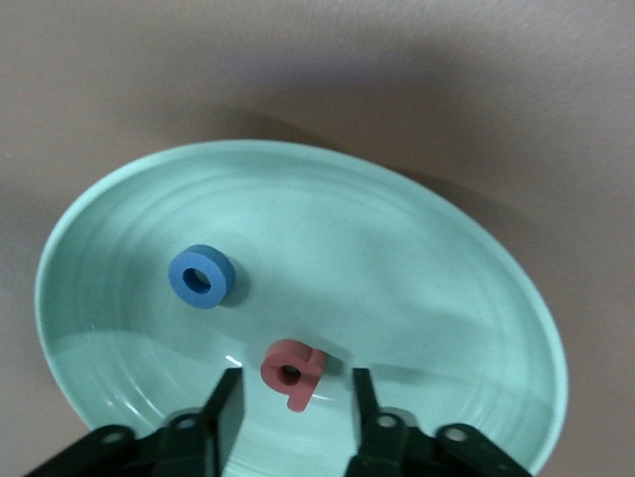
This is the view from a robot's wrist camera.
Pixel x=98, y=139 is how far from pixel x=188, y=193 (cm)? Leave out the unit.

4.2

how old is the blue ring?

Can't tell its age from a photo.

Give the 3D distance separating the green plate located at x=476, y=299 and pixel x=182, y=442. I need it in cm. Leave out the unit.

10.1

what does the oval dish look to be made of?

It looks like glazed ceramic or glossy plastic.

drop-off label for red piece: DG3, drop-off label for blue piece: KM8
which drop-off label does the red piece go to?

DG3

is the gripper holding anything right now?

No, nothing between the fingers

